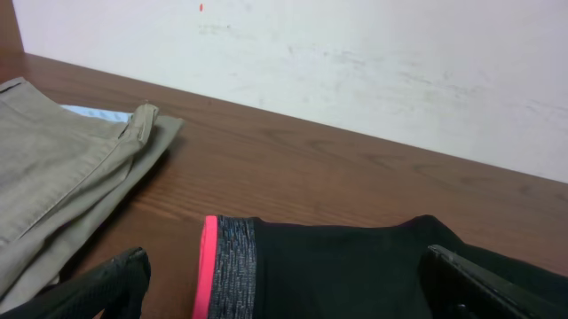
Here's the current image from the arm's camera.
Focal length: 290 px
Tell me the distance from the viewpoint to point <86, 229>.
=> 0.244 m.
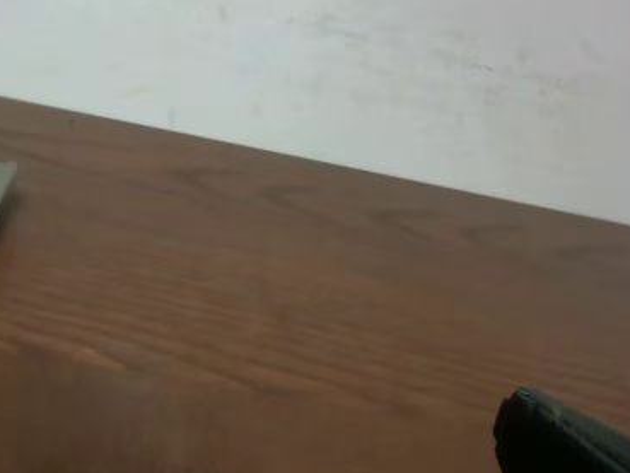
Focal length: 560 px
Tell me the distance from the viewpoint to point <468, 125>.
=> 0.627 m.
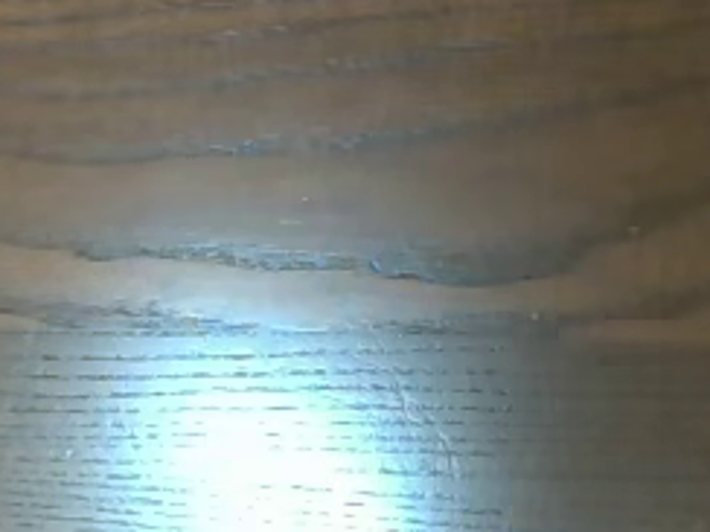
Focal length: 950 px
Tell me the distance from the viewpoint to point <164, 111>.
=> 0.233 m.
